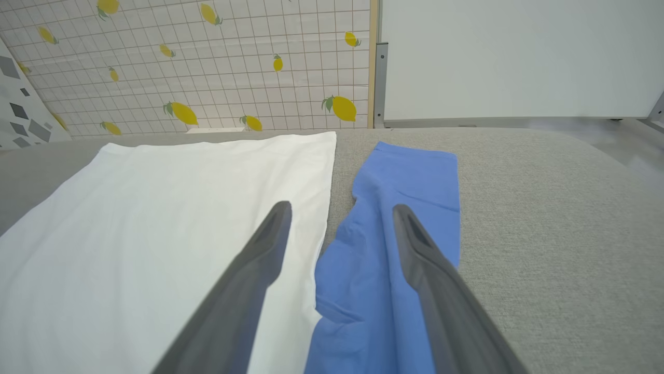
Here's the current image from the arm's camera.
Checking: how far is the sleeve @ (418,182) from my camera right now? I need it in mm.
Answer: 276 mm
Estimate the camera's range to the white panel @ (519,57). I need it in mm.
Answer: 893 mm
how far away is the spot at (246,291) from the camera in this shot
I need it in mm.
Answer: 69 mm
Work out which of the spot at (67,264) and the spot at (162,339) is closer to the camera.
Answer: the spot at (162,339)
